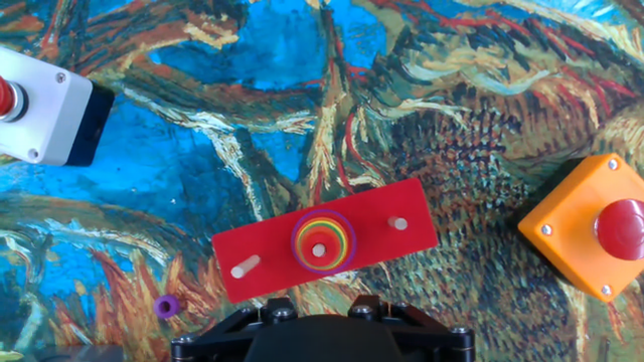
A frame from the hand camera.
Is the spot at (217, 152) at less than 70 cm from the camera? yes
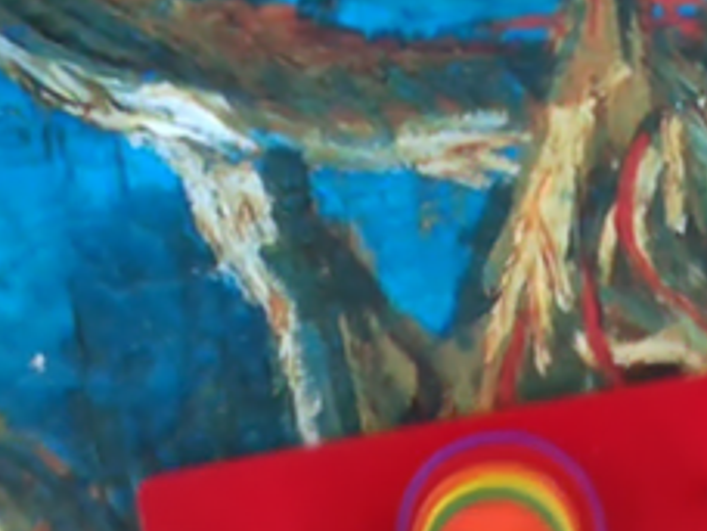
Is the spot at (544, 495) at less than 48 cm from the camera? yes
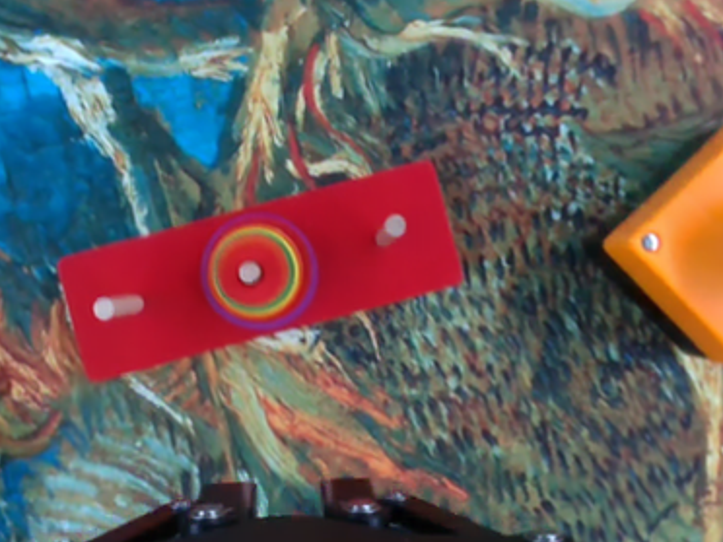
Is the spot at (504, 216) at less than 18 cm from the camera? no
